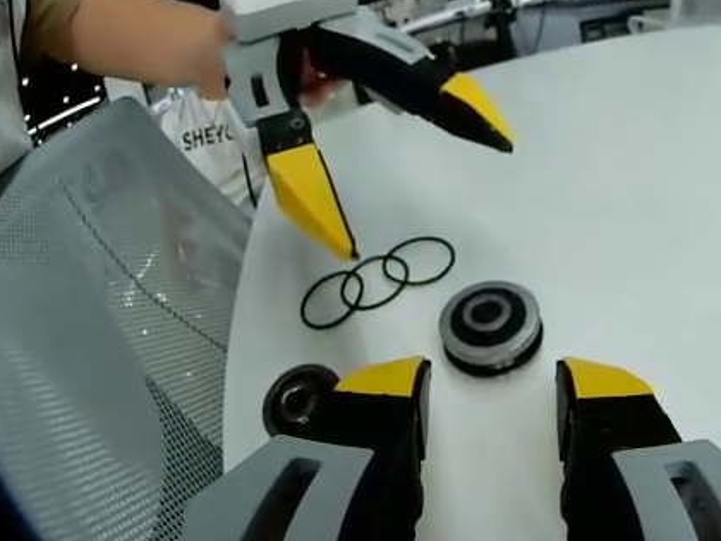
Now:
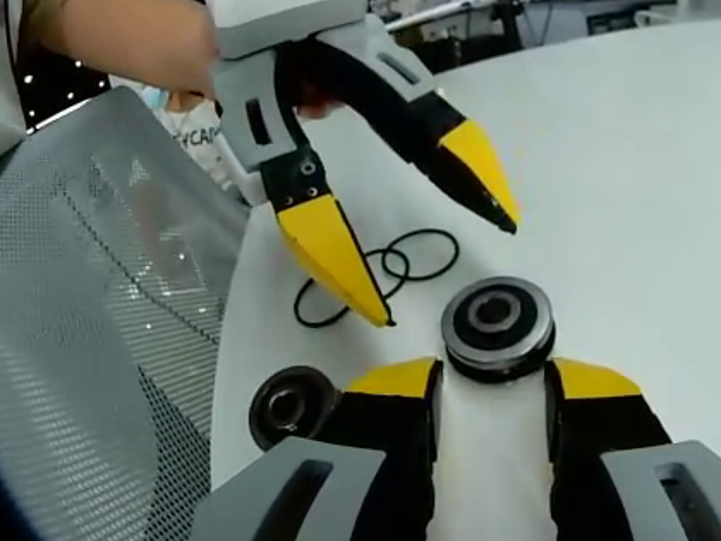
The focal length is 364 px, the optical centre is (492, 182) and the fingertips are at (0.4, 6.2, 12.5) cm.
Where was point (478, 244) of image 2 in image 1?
[472, 249]
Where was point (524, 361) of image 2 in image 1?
[514, 357]
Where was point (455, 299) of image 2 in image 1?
[452, 301]
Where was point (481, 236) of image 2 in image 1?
[477, 240]
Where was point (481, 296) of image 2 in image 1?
[475, 298]
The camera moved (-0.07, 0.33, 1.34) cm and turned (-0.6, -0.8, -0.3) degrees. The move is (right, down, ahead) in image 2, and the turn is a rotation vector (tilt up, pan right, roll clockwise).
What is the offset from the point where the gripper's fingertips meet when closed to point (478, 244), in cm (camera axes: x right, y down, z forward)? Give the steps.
In image 1: (472, 249)
Lens distortion: small
With the camera's turn undone = (472, 249) rotated by (0.6, 0.8, 0.3) degrees = (477, 245)
Disparity in x = 477 - 478 = -1 px, too small to triangulate
Estimated depth ≈ 19.5 cm
Right of the camera = (x - centre x) × depth / focal length = (478 - 492) × 19.5 / 364 = -0.8 cm
Down from the camera = (y - centre y) × depth / focal length = (244 - 182) × 19.5 / 364 = 3.3 cm
From the fingertips = (right, down, depth) - fingertips = (-0.8, 3.3, 19.5) - (0.4, 6.2, 12.5) = (-1.2, -2.9, 7.0) cm
Between the fingers? no
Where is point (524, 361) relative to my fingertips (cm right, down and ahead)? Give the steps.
In image 1: (514, 357)
Lens distortion: too large to triangulate
Estimated depth ≈ 11.6 cm
Right of the camera ≈ 1.1 cm
Down from the camera ≈ 6.3 cm
From the fingertips = (right, down, depth) - fingertips = (1.1, 6.3, 11.6) - (0.4, 6.2, 12.5) = (0.7, 0.1, -0.9) cm
Between the fingers? yes
